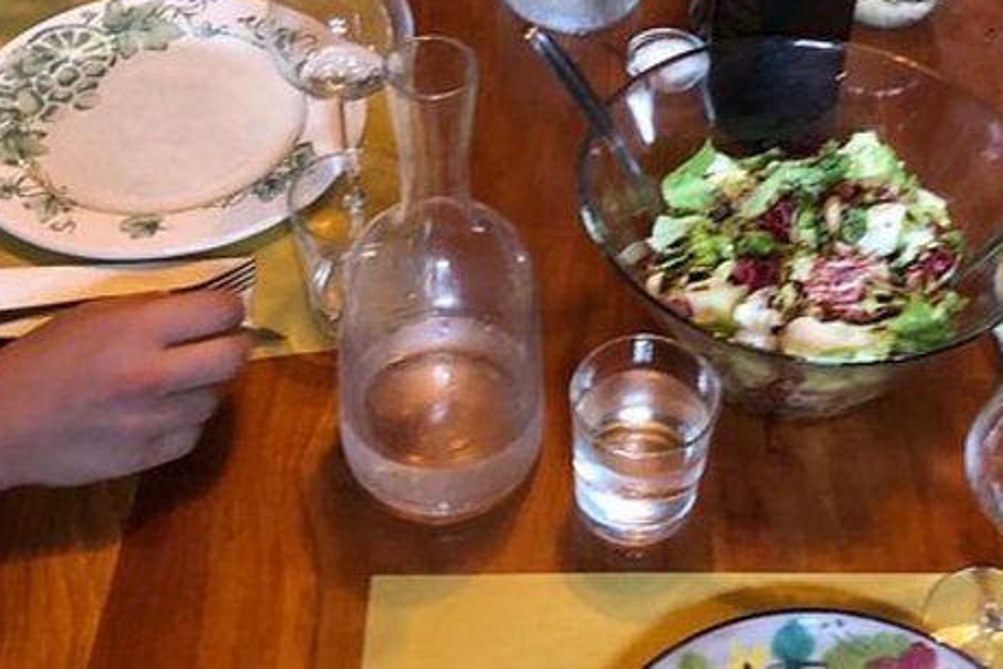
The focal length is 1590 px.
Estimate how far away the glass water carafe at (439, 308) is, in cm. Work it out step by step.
Edges: (442, 36), (439, 521)
Physical span across the line of sight ≈ 27.5 cm
Apparent span = √((442 - 439)² + (521 - 36)²) = 485 px
Depth = focal length · physical span / apparent span = 1590 · 27.5 / 485 = 90.2 cm
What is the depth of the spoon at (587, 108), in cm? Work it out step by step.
Edges: (532, 26), (662, 210)
Physical span across the line of sight ≈ 14.0 cm
Apparent span = √((662 - 532)² + (210 - 26)²) = 225 px
Depth = focal length · physical span / apparent span = 1590 · 14.0 / 225 = 98.9 cm
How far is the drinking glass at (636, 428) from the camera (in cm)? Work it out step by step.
Edges: (644, 332), (644, 548)
Physical span across the line of sight ≈ 12.0 cm
Apparent span = 548 - 332 = 216 px
Depth = focal length · physical span / apparent span = 1590 · 12.0 / 216 = 88.3 cm
